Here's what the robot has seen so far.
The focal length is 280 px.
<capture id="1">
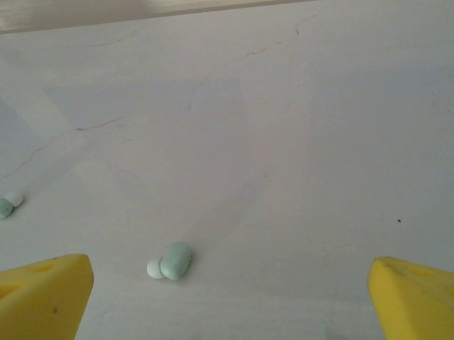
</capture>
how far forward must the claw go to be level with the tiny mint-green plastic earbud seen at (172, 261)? 4.7 cm
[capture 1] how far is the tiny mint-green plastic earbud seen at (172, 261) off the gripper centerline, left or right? Left by 3.2 cm
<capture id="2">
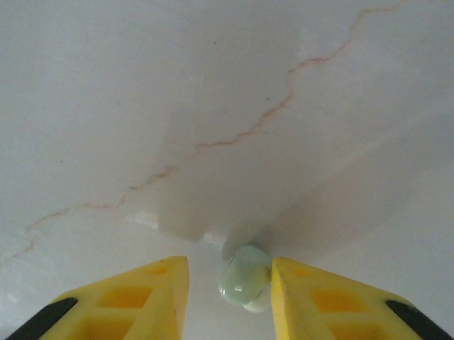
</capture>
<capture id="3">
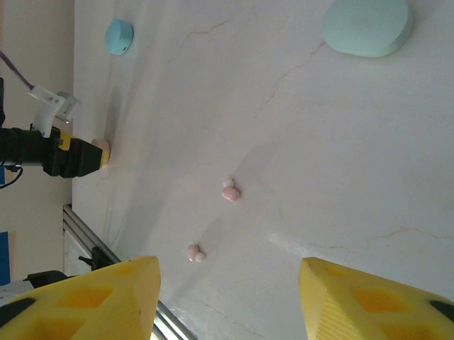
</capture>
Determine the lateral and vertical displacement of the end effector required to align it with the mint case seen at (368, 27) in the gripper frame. Right by 9.6 cm / up by 7.5 cm
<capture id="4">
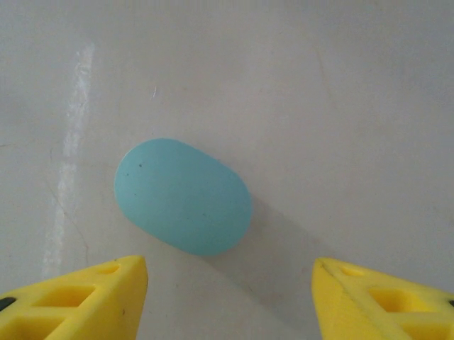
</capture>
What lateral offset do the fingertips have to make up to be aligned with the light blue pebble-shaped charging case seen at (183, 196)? Left by 1.9 cm
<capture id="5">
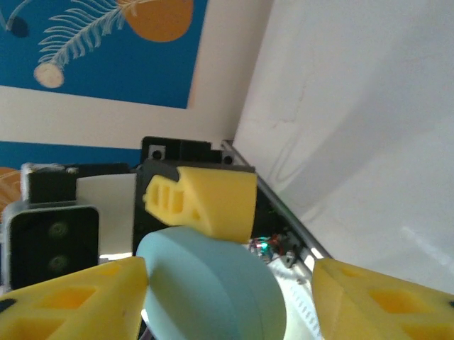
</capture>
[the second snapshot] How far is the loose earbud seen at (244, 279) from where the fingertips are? 0.7 cm
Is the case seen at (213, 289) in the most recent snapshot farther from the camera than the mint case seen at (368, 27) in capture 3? No
